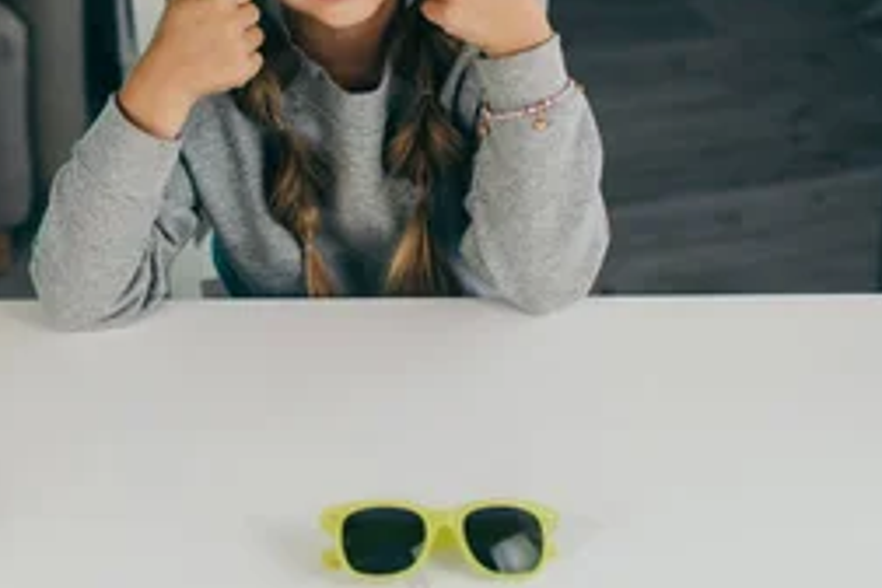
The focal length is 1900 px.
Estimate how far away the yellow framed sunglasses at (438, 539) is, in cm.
98.5
